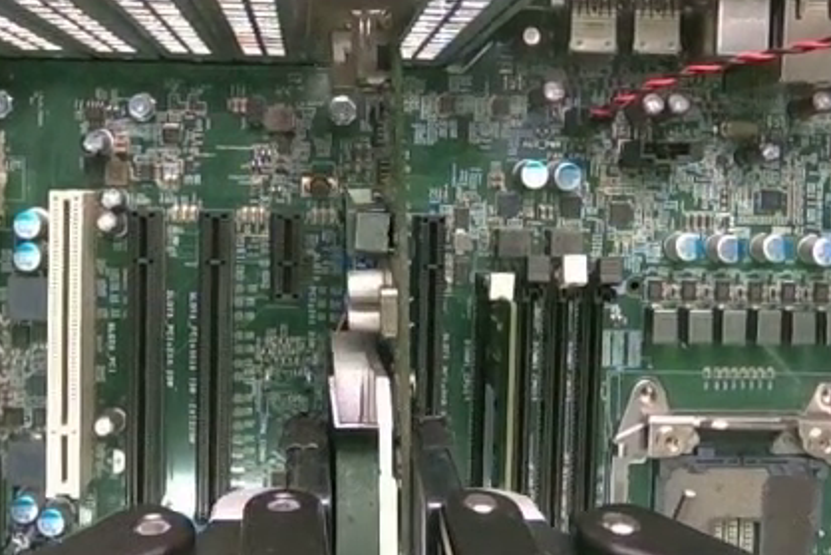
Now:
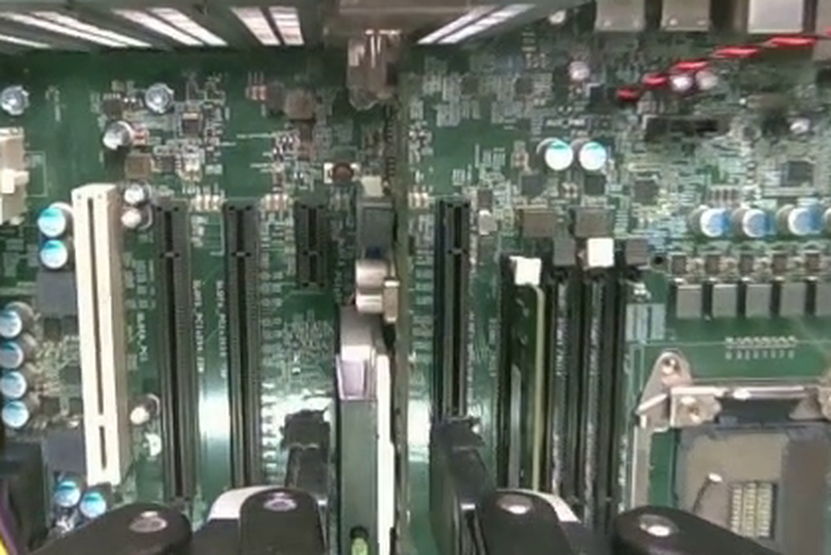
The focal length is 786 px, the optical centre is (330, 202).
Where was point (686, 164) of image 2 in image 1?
[661, 189]
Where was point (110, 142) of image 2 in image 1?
[90, 146]
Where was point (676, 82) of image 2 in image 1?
[649, 104]
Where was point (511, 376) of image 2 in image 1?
[485, 397]
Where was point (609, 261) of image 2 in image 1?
[584, 278]
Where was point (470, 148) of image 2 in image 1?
[447, 166]
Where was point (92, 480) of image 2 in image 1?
[51, 493]
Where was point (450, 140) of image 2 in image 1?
[427, 158]
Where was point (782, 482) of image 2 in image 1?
[764, 521]
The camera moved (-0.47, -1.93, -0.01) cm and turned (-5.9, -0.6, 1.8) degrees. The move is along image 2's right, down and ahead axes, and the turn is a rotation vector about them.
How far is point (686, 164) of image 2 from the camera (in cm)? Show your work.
Same point in image 1: (661, 189)
Lens distortion: small
Corrected for the turn = (661, 189) rotated by (5.9, 0.6, -1.8) degrees = (671, 97)
Shift in y = 97 − 164 = -67 px
Pixels from centre = 97 − 202 = -105 px
Depth = (focal length × move down − pixels from centre × move ahead) / shift = (786 × (-1.93) − (-105) × (-0.01)) / (-67) = (-1516.98 − 1.05) / (-67) = -1518.03 / (-67) = 22.7 cm
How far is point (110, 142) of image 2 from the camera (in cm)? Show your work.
Same point in image 1: (90, 146)
Lens distortion: small
Corrected for the turn = (90, 146) rotated by (5.9, 0.6, -1.8) degrees = (93, 72)
Shift in y = 72 − 142 = -70 px
Pixels from centre = 72 − 202 = -130 px
Depth = (focal length × move down − pixels from centre × move ahead) / shift = (786 × (-1.93) − (-130) × (-0.01)) / (-70) = (-1516.98 − 1.3) / (-70) = -1518.28 / (-70) = 21.7 cm
